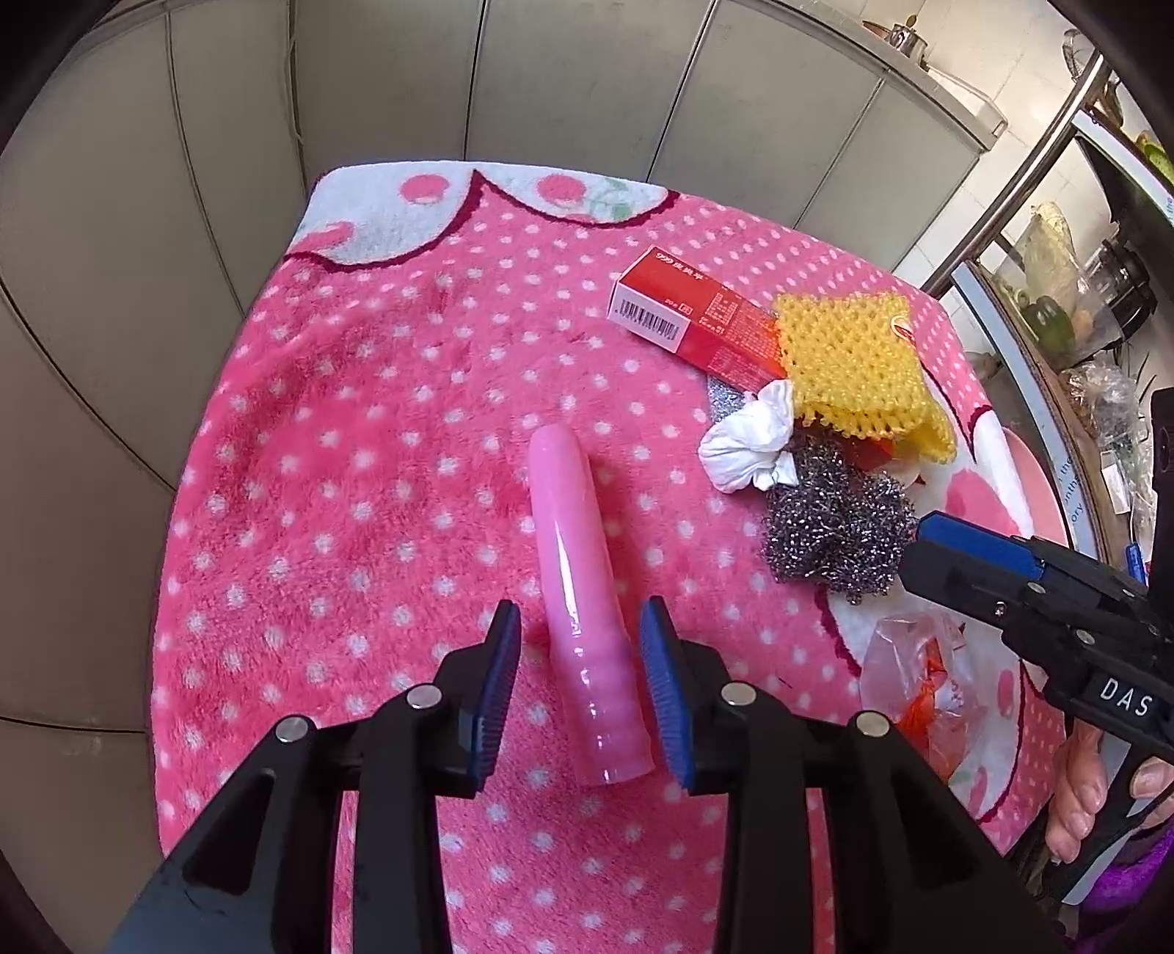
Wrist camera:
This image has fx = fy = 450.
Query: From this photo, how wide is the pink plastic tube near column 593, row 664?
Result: 2.0 centimeters wide.
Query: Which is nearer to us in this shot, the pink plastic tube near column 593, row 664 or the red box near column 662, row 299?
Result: The pink plastic tube is nearer the lens.
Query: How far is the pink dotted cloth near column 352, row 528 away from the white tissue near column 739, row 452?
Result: Roughly 13.3 centimeters in a straight line.
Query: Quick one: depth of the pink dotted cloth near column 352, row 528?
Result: I'd say 13.4 centimeters.
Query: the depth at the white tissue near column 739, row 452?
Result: Its depth is about 15.1 centimeters.
